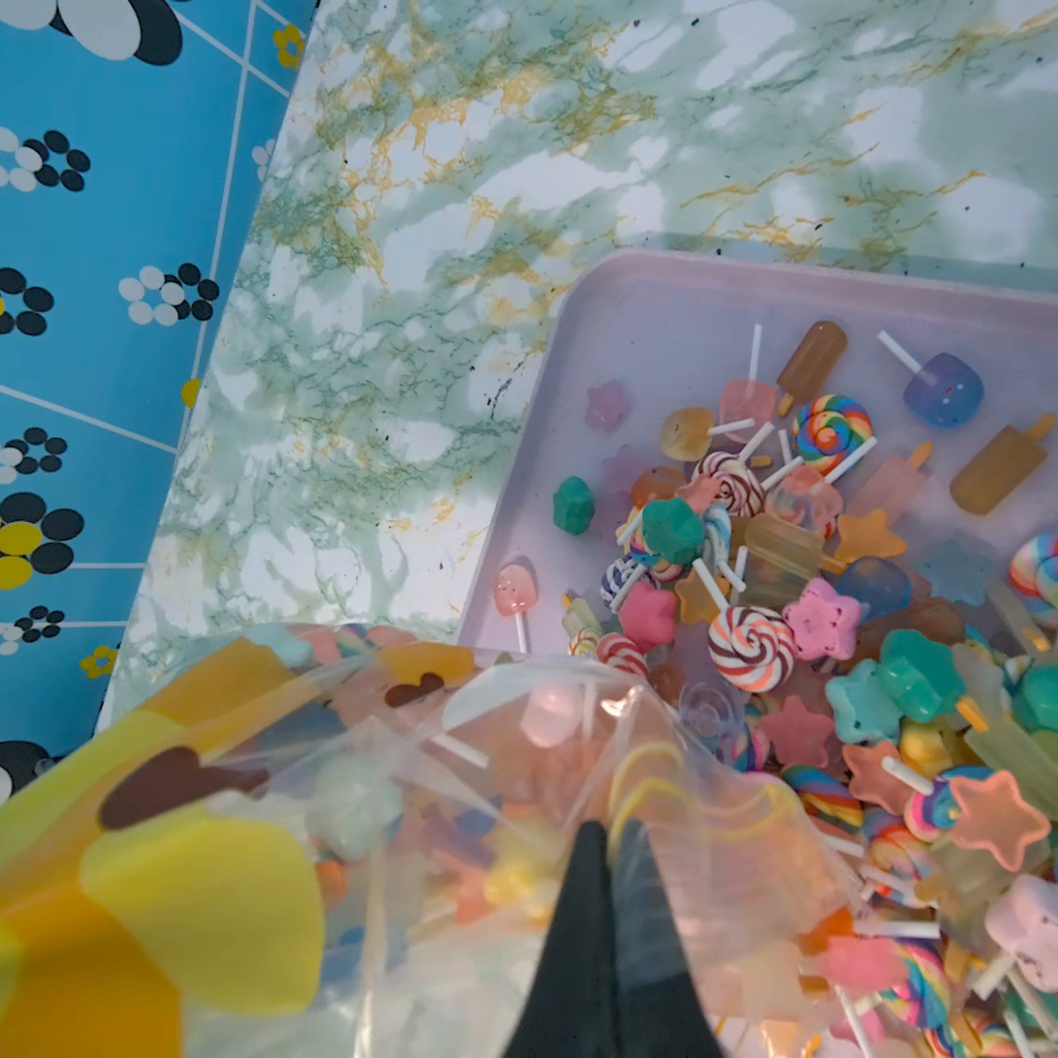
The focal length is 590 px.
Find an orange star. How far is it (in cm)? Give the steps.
Pixel: (1002, 824)
Edges: (979, 849), (1014, 776)
Span in pixels = sqrt((1014 - 979)^2 + (849 - 776)^2) = 81 px
Actual span ≈ 1.9 cm
Depth = focal length * actual span / span in pixels = 590 * 1.9 / 81 = 13.8 cm
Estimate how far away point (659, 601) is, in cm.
20.5
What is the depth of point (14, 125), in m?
0.409
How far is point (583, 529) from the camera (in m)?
0.264
